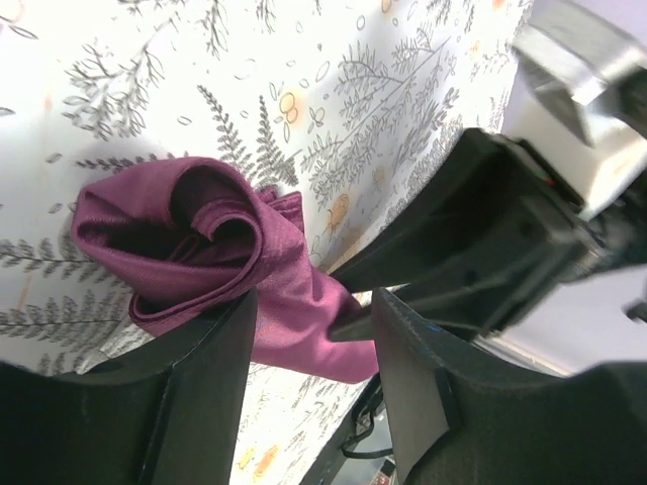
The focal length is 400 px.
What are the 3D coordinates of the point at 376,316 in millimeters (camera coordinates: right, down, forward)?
(21, 24, 136)

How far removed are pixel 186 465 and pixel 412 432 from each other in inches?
1.86

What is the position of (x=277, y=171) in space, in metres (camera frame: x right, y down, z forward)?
(-0.016, -0.032, 0.171)

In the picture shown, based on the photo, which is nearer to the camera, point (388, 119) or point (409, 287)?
point (409, 287)

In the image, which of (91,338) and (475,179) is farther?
(475,179)

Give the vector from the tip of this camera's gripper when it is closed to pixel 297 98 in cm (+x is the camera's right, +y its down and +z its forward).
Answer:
(-0.6, -7.9, 1.4)

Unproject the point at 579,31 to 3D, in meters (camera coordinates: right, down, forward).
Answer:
(0.092, -0.075, 0.137)

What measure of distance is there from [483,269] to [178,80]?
143mm

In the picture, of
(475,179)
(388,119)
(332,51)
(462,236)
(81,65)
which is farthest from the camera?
(388,119)

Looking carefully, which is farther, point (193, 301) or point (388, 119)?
point (388, 119)

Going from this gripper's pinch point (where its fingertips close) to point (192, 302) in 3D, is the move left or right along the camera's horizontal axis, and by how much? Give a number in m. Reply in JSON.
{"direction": "left", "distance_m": 0.034}

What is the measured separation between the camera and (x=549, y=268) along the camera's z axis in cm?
17.1

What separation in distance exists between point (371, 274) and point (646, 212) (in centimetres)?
14.4

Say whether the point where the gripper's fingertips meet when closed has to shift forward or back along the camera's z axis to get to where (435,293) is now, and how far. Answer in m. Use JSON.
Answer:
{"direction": "forward", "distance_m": 0.039}

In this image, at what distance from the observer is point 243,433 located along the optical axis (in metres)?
0.244

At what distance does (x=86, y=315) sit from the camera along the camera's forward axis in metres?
0.123

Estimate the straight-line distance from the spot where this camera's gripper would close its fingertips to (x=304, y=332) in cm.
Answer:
4.3

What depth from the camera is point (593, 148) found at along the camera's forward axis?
15.7 cm

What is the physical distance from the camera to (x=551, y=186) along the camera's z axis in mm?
173

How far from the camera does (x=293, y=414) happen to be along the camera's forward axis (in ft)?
0.982

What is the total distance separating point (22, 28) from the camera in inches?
3.29

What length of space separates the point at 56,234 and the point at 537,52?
170 millimetres

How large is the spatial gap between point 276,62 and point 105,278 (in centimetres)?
9.6

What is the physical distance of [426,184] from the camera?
0.208 metres

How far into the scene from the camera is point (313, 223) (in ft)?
0.698

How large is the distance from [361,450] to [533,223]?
0.487 m

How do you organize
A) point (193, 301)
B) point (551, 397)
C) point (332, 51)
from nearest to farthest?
point (551, 397), point (193, 301), point (332, 51)
